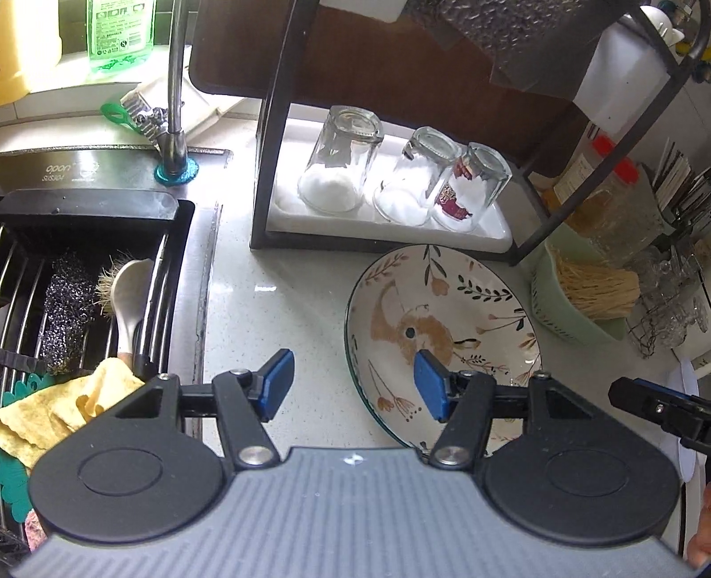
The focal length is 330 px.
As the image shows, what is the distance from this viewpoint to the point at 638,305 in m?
0.448

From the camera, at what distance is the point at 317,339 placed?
0.793ft

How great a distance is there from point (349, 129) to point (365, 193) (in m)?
0.079

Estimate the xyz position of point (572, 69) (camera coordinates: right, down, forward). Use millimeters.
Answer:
(159, -154, 167)

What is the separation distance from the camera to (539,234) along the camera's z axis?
12.52 inches

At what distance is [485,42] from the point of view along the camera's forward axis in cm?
15.3

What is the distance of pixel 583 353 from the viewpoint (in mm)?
333

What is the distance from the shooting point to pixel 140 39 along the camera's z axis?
25.1cm

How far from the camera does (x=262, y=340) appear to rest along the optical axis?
0.227 metres

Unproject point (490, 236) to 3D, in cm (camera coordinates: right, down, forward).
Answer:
(14.9, -4.7, 34.2)

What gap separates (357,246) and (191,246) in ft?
0.463

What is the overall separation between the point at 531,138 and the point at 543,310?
7.38 inches

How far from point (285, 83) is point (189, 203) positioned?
0.167 meters

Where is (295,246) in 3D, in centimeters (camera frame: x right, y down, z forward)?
(-4.9, -2.7, 27.3)

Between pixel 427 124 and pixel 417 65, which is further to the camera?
pixel 427 124

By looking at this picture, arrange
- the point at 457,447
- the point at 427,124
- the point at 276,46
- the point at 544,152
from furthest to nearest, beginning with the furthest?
the point at 544,152 → the point at 427,124 → the point at 276,46 → the point at 457,447

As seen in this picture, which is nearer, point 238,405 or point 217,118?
point 238,405

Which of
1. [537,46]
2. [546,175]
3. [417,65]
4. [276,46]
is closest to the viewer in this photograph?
[537,46]

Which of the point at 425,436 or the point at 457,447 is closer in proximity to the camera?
the point at 457,447

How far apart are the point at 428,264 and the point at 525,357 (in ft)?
0.411

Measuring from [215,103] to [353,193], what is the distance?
0.592ft

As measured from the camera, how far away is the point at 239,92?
0.225 meters

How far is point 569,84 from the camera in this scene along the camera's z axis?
18.2cm
